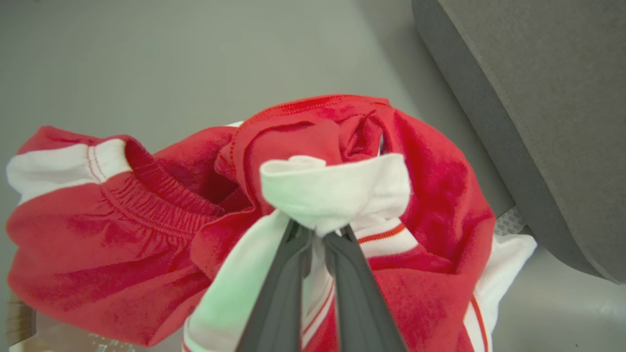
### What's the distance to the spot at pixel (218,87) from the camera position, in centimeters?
37.0 centimeters

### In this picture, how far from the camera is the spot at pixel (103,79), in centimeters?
33.0 centimeters

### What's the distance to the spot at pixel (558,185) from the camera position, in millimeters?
276 millimeters

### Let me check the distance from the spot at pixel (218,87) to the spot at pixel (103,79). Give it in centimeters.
15.9 centimeters

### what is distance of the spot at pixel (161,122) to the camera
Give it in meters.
0.335 meters

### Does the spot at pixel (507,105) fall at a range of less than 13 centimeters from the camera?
No

